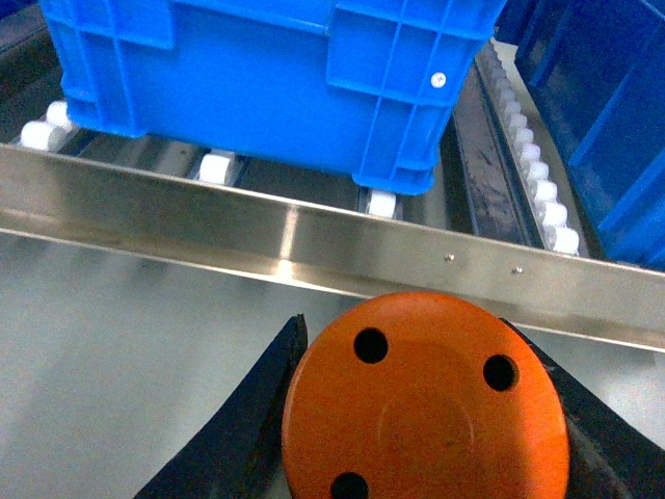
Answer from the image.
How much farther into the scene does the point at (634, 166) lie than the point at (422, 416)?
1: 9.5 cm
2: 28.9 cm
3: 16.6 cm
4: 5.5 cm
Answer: 2
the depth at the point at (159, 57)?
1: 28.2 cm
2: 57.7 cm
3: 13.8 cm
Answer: 1
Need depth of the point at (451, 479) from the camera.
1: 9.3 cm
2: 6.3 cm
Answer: 2
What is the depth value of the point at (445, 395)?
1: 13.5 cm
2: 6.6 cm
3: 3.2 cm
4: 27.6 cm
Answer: 2
